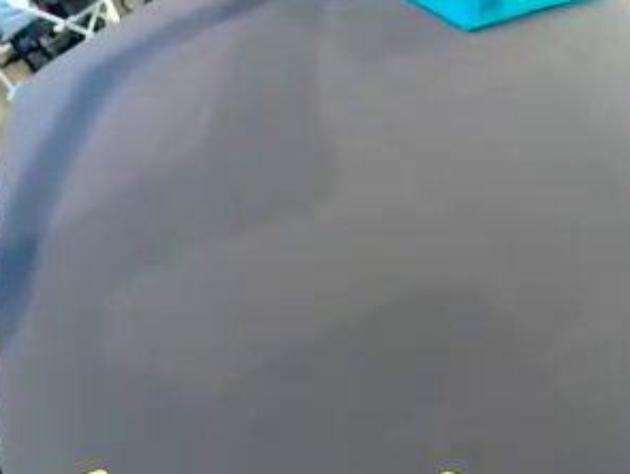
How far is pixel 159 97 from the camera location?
547mm

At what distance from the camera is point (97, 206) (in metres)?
0.448

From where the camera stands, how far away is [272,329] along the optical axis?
31.5 cm

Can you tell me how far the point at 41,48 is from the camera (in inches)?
106.50

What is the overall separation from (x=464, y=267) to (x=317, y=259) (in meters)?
0.111

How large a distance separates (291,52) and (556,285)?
40.8cm

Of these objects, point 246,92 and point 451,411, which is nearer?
point 451,411

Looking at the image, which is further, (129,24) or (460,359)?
(129,24)

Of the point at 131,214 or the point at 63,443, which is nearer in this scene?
the point at 63,443

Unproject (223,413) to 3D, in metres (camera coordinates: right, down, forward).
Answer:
(-0.062, 0.120, 0.285)

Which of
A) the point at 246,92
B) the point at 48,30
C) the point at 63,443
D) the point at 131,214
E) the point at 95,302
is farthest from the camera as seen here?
the point at 48,30

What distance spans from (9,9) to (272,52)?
2.967m

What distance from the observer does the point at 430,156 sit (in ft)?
1.248

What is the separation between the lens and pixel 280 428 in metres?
0.272

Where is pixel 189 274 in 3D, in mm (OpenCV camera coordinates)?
(-104, 30, 362)

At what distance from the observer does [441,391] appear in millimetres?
264

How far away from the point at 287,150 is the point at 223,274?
0.139 meters

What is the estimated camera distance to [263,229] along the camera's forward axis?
1.218ft

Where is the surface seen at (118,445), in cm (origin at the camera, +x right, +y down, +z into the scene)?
(-14.6, 15.2, 28.5)

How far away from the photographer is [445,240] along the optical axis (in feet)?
1.078

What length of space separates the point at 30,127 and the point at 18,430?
0.527 meters

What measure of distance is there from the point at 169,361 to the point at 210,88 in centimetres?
34.8

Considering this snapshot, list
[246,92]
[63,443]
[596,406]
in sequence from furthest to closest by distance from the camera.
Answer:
[246,92] → [63,443] → [596,406]
